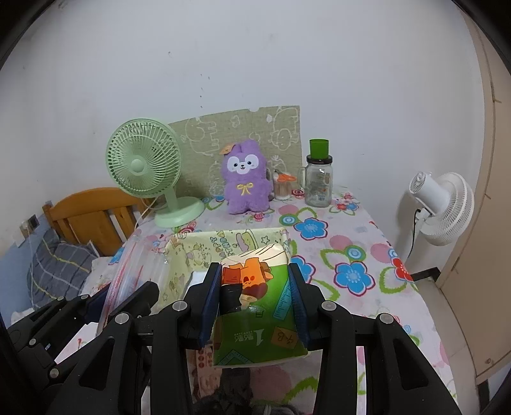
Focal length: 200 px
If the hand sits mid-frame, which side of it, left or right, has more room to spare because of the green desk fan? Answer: right
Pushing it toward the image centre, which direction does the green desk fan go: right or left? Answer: right
